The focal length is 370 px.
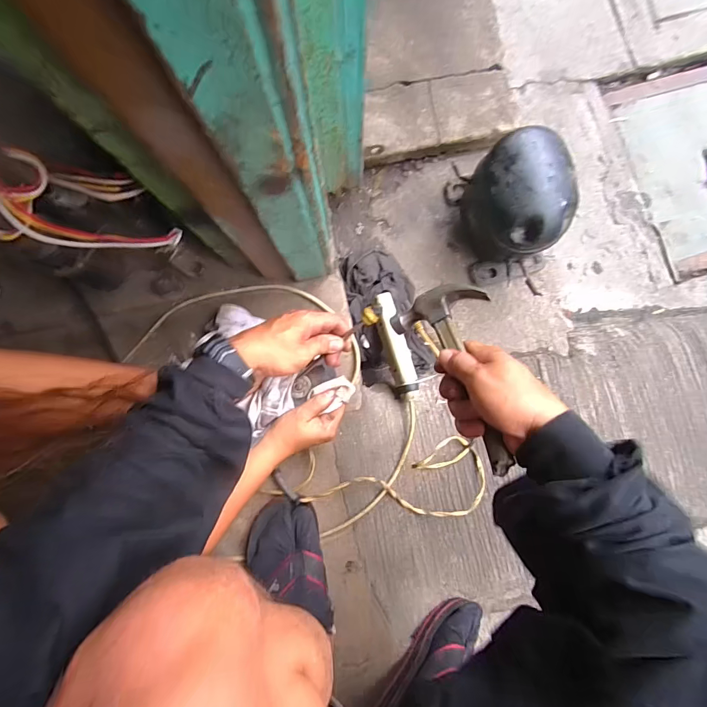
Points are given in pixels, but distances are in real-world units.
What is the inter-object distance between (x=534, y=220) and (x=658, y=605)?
1.550 feet

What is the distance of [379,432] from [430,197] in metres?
0.45

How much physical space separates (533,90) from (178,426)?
1.07 metres

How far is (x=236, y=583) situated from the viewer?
223 millimetres

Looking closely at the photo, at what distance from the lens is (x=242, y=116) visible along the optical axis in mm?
211

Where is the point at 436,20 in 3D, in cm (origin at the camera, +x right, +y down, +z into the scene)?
(15.3, -61.3, 68.3)

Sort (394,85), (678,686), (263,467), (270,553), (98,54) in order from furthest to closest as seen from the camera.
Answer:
(394,85)
(270,553)
(263,467)
(678,686)
(98,54)

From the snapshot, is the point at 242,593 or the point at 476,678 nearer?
the point at 242,593

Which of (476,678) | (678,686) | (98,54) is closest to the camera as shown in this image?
(98,54)

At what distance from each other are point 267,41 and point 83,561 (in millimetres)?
329

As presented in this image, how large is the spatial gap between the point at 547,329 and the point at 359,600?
1.847ft

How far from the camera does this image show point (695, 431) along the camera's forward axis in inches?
30.28

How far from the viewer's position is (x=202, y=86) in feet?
0.60

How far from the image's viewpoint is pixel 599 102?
910mm

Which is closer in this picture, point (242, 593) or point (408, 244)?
point (242, 593)

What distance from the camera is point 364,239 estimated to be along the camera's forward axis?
2.277 feet

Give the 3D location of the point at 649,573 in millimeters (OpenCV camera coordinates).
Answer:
(188, 140, 236)

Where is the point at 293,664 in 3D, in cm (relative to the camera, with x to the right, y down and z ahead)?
(-3.8, 19.7, 23.6)

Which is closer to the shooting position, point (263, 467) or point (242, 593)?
point (242, 593)

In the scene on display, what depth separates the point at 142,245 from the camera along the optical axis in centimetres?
40.9

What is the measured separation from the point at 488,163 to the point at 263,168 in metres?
0.42

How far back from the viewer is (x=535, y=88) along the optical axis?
2.932 feet

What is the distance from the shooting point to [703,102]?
0.98 m
